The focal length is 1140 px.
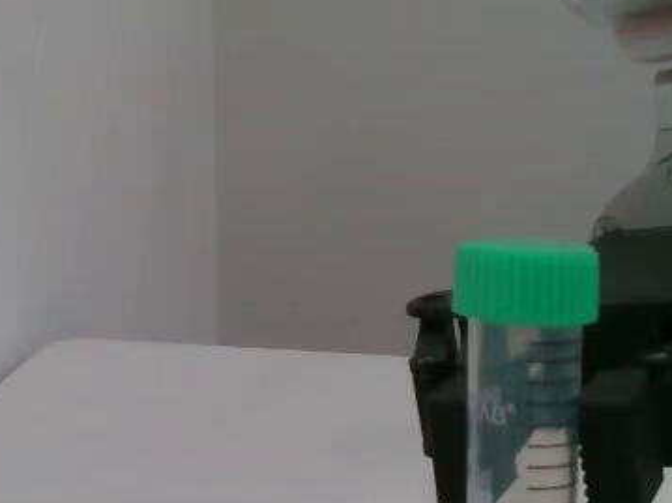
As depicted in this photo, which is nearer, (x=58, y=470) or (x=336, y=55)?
(x=58, y=470)

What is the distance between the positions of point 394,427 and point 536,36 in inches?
20.78

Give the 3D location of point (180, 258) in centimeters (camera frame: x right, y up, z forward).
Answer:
(-14.2, -0.7, 104.2)

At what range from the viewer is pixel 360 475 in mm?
584

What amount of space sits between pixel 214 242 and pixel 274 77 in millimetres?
177

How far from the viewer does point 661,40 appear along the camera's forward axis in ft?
0.973

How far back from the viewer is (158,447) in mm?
606

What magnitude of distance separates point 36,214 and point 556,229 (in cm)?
54.1

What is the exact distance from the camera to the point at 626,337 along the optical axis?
0.764 feet

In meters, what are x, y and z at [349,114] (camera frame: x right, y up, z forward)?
(0.013, 0.132, 1.102)

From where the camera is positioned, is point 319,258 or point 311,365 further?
point 319,258

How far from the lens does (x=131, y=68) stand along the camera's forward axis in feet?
2.932

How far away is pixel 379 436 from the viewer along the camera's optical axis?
2.055 ft

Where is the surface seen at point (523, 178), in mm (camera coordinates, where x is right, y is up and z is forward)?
(175, 69, 1091)

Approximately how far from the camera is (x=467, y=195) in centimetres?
110.6

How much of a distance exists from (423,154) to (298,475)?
1.864 ft

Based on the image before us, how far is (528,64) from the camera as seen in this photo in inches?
41.74

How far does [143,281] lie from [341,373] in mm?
297

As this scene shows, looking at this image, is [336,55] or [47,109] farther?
[336,55]

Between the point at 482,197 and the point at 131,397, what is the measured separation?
1.729ft

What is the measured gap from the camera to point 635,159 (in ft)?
3.507
